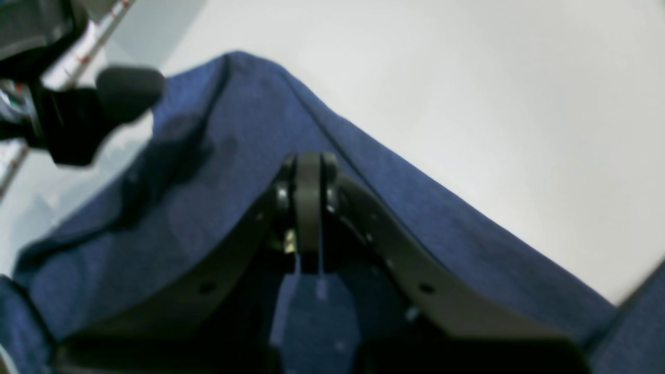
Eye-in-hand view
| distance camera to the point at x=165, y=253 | 8.5 in |
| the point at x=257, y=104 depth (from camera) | 8.9 in |
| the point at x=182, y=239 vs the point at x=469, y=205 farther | the point at x=182, y=239 |
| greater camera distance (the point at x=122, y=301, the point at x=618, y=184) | the point at x=122, y=301 |
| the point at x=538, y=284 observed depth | 5.3 in |
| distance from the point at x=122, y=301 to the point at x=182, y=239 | 2.6 in |
